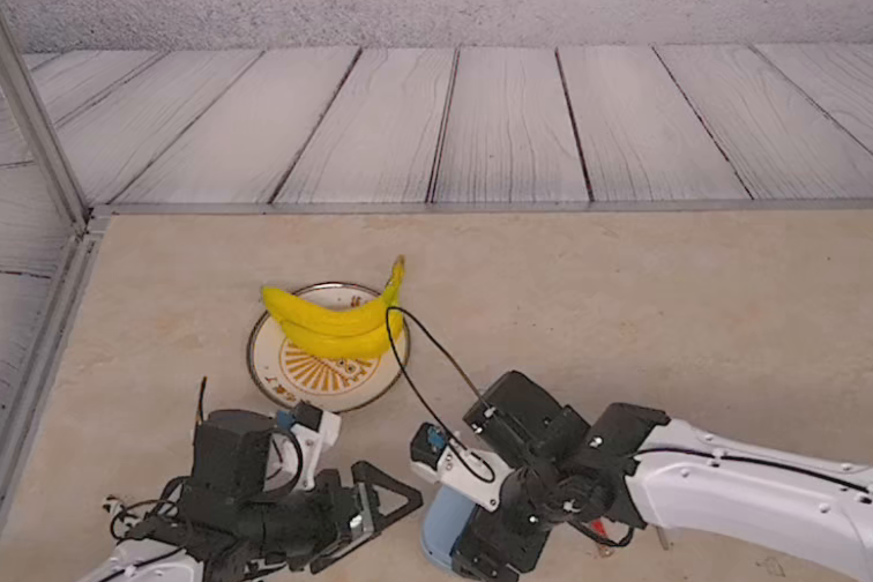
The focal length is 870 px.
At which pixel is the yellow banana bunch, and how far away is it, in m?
(359, 331), 1.041 m
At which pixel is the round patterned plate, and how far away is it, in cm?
(291, 371), 105.5 cm
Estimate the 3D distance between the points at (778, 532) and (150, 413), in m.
0.74
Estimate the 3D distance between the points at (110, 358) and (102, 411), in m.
0.07
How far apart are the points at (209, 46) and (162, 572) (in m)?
0.69
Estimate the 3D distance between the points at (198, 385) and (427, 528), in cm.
36.3
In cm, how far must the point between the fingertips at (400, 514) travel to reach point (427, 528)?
3.0
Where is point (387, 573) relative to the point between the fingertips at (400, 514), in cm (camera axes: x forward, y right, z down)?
4.9, -1.5, 7.4
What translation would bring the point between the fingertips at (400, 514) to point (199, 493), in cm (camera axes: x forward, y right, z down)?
-14.6, -15.5, -5.7
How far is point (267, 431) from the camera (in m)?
0.73
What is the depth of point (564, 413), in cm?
68.9
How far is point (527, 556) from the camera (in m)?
0.76
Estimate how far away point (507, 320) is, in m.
1.11
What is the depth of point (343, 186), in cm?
124.7
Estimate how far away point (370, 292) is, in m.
1.11
